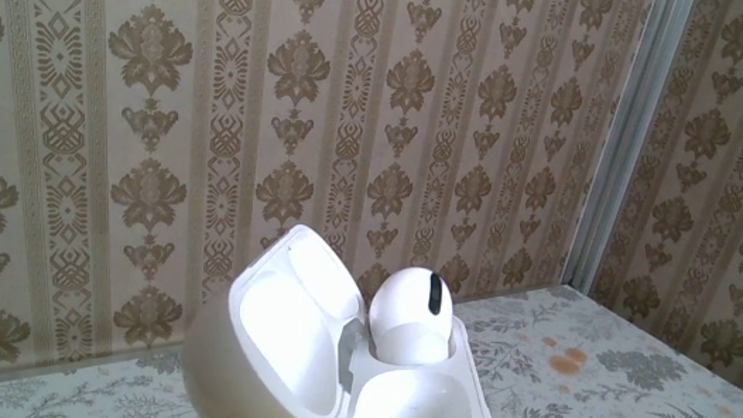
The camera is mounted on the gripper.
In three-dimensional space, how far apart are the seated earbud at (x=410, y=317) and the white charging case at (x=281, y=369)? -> 2.5 centimeters or so.
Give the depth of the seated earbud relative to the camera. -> It's roughly 8.5 centimeters from the lens.
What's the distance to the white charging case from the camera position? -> That's 6.6 centimeters.
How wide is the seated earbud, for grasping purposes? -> Around 1.3 centimeters across.
